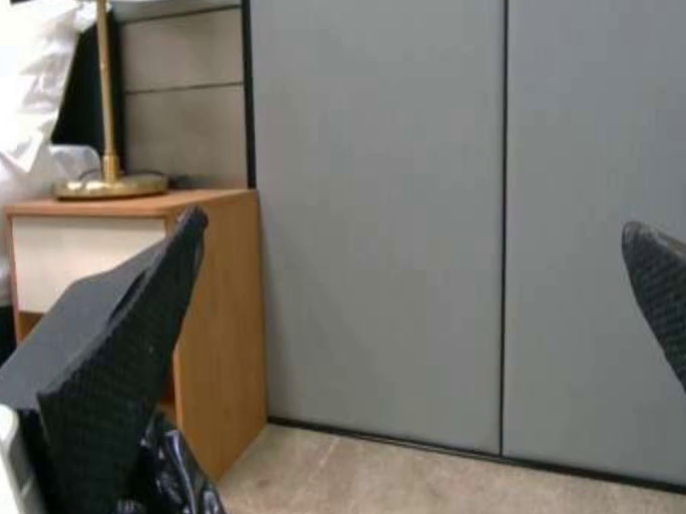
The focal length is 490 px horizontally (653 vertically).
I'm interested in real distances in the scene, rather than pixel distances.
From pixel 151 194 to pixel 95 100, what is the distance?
1.214 ft

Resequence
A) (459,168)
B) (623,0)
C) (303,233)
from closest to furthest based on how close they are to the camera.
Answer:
(623,0), (459,168), (303,233)

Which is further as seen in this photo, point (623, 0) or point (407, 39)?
point (407, 39)

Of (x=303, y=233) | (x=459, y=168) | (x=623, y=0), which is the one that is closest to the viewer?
(x=623, y=0)

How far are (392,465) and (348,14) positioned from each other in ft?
2.286

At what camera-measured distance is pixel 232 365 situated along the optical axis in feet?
3.510

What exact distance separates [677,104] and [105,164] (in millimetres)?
1119

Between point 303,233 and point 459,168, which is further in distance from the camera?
point 303,233

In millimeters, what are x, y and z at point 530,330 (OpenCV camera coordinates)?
(361, 107, 924)

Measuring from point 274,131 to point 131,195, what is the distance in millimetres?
312

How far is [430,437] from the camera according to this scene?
1041 mm

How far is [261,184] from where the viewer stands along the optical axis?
3.767 feet

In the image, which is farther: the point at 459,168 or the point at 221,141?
the point at 221,141

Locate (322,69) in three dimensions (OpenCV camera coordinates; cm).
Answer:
(-4.3, -30.0, 104.9)

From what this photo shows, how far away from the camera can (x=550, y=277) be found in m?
0.897

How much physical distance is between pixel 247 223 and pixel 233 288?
11.6 centimetres

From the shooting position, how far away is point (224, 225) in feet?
3.389

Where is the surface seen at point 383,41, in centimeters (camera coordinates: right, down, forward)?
(8.3, -32.7, 98.4)

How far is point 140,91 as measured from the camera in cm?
125.3

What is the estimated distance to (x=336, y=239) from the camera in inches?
42.61

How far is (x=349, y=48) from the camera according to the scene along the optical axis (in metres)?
1.017

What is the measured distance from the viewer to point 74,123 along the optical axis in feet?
4.188

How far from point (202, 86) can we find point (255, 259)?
33.4 cm
